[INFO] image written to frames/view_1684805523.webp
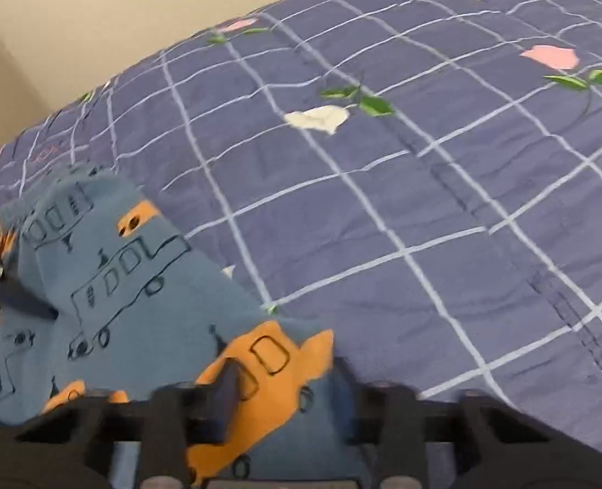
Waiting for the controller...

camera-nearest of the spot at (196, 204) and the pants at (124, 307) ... The pants at (124, 307).
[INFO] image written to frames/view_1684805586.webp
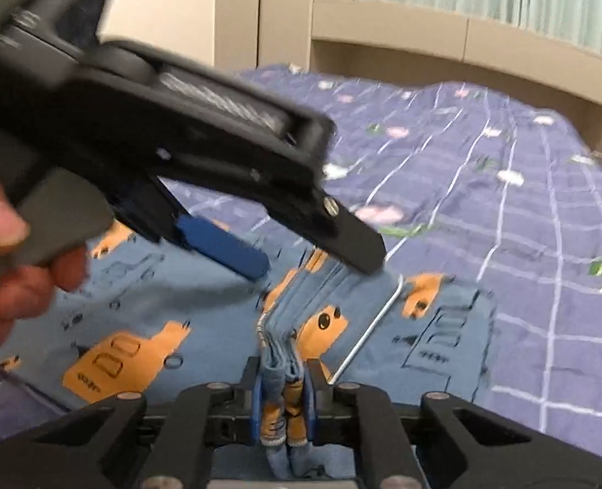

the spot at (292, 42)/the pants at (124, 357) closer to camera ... The pants at (124, 357).
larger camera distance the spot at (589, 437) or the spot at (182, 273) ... The spot at (182, 273).
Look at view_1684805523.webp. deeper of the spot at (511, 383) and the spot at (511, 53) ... The spot at (511, 53).
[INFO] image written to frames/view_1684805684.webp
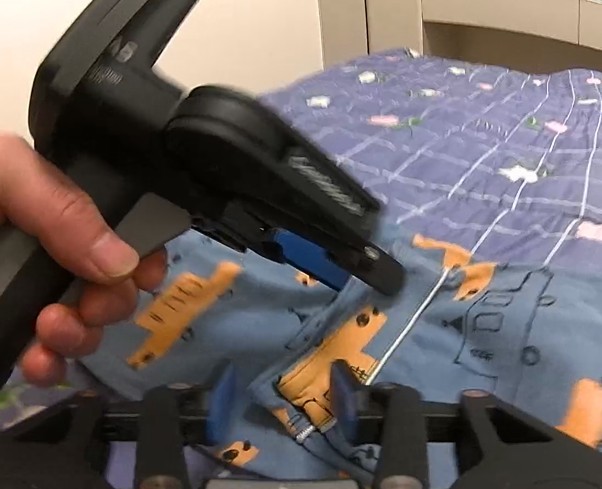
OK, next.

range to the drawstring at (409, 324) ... 21.3 centimeters.
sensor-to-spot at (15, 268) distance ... 11.3 centimeters.
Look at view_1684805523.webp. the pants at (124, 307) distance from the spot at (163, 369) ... 4.9 centimeters.
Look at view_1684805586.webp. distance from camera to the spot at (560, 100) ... 142.8 centimeters.
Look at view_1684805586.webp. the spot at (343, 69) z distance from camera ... 197.8 centimeters.
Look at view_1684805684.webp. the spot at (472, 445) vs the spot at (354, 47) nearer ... The spot at (472, 445).
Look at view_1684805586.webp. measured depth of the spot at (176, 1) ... 162.3 centimeters.
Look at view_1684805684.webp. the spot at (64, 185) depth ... 11.3 centimeters.
